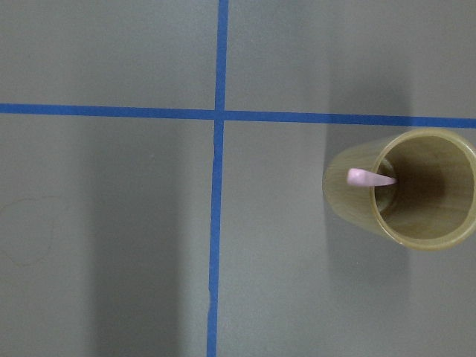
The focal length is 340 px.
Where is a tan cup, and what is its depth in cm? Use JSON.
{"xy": [425, 212], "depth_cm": 28.4}
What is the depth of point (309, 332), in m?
0.36
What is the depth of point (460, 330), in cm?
35.9
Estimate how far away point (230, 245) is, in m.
0.35
